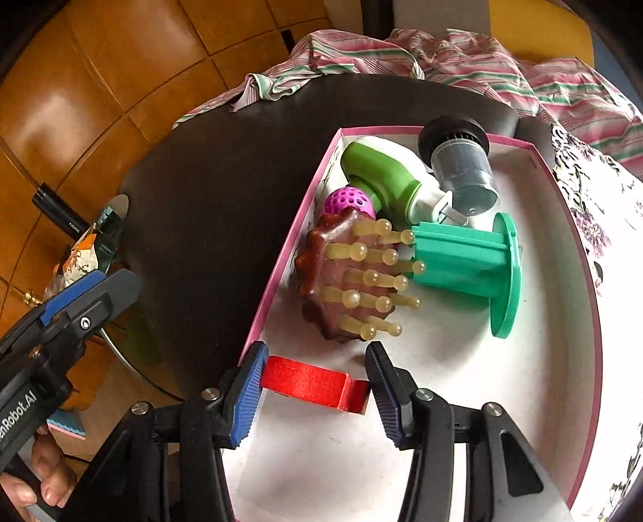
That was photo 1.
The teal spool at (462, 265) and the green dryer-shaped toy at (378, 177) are 7 cm apart.
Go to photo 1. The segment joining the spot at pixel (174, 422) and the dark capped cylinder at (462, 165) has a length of 19 cm.
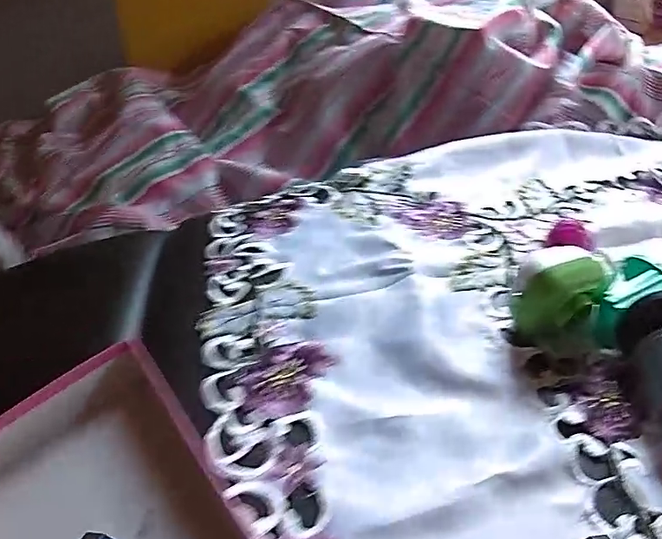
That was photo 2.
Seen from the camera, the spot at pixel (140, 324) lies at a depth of 38 cm.
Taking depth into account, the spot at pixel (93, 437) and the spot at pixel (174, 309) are 12 cm apart.
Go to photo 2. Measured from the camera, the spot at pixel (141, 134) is 66 cm away.
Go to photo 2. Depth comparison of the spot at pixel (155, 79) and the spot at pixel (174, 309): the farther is the spot at pixel (155, 79).
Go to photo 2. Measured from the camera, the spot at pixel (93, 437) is 29 cm away.
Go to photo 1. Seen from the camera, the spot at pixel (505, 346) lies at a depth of 10 cm.
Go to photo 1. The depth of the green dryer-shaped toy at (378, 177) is 13 cm.
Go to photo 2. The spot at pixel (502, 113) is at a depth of 58 cm.
